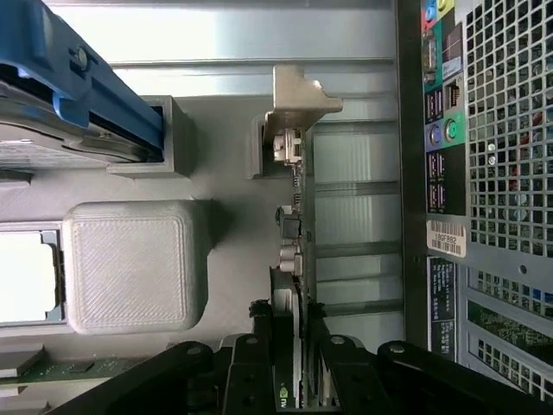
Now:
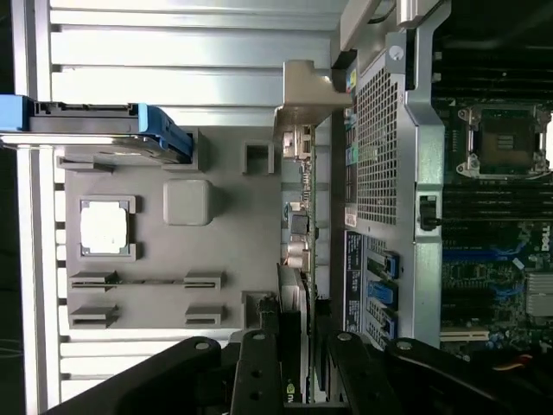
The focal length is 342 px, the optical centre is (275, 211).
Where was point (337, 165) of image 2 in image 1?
[410, 153]
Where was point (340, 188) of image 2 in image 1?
[418, 189]
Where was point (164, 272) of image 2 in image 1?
[130, 345]
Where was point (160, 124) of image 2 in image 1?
[26, 35]
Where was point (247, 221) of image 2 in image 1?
[264, 252]
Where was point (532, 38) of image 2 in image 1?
out of view
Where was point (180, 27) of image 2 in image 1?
out of view
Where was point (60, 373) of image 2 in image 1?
out of view
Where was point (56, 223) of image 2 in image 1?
out of view
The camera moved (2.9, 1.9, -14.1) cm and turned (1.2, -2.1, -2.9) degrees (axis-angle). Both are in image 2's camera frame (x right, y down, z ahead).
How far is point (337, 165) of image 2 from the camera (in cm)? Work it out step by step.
Same point in image 1: (410, 153)
Lens distortion: small
Without the rotation = (410, 153) rotated by (-1.2, 2.1, 2.9) degrees = (427, 167)
Parallax in x = 427 - 337 = 90 px
Pixels from centre = 427 - 275 = 152 px
Depth = (focal length * move right - pixels from centre * move ahead) / parallax = (342 * 2.9 - 152 * (-14.1)) / 90 = (991.8 - (-2143.2)) / 90 = 3135 / 90 = 34.8 cm
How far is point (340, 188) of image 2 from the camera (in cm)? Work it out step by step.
Same point in image 1: (418, 189)
Lens distortion: small
Without the rotation = (418, 189) rotated by (-1.2, 2.1, 2.9) degrees = (434, 204)
Parallax in x = 434 - 340 = 94 px
Pixels from centre = 434 - 275 = 159 px
Depth = (focal length * move right - pixels from centre * move ahead) / parallax = (342 * 2.9 - 159 * (-14.1)) / 94 = (991.8 - (-2241.9)) / 94 = 3233.7 / 94 = 34.4 cm
